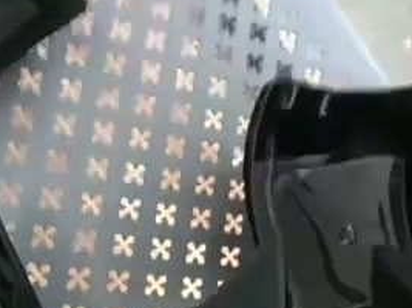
Input: What's the distance from my viewpoint to the point at (317, 279)?
Output: ~15.1 cm
Input: Report the point-to-point distance between the point at (178, 176) and the point at (59, 187).
Output: ~3.6 cm
Input: From this vantage point, how far off is the point at (352, 79)?
Output: ~18.6 cm
Input: What's the distance to the point at (62, 201) from the camera position?
Output: ~15.8 cm
Input: what depth is the point at (59, 187) at
Output: ~15.9 cm
Input: From the camera's point of view, is the point at (178, 176) more than 10 cm away? True or false?
Output: true
Input: Report the depth value at the point at (158, 265).
Output: ~16.1 cm
